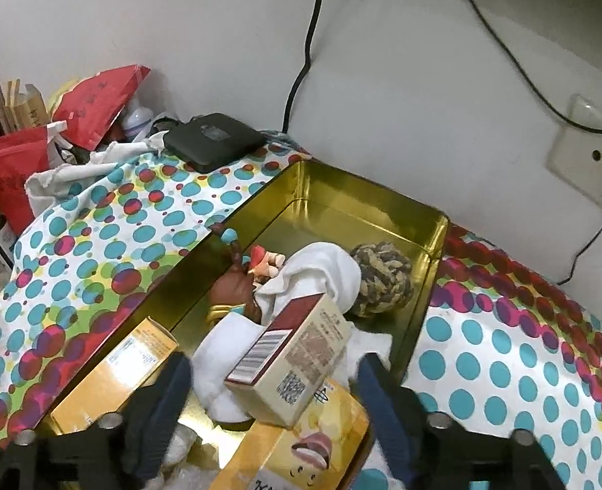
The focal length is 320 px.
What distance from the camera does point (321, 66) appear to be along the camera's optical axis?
0.314 m

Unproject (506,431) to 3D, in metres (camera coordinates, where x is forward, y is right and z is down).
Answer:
(0.170, 0.160, 0.134)

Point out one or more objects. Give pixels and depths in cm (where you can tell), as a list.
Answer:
- wall socket (592, 160)
- dotted tablecloth (91, 257): 26.0 cm
- braided ball (382, 277): 20.5 cm
- yellow box (295, 467): 11.9 cm
- gold tin tray (375, 190): 27.4 cm
- white cloth (316, 272): 17.5 cm

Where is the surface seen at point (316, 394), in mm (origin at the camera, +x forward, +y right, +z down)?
(140, 8, 71)

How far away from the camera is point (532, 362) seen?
0.211m

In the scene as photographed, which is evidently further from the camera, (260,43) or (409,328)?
(260,43)

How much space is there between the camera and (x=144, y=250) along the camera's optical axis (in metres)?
0.270

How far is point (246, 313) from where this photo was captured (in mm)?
188

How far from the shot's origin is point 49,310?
213mm

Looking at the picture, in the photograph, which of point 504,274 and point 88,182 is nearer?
point 504,274

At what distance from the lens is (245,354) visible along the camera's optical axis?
0.143 meters

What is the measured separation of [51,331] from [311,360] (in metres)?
0.226

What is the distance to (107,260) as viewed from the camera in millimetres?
259

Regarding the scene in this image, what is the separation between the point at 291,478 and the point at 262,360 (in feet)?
0.194

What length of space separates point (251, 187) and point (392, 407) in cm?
29.8

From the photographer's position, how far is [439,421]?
0.071 metres

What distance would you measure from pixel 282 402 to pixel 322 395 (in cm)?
2.7
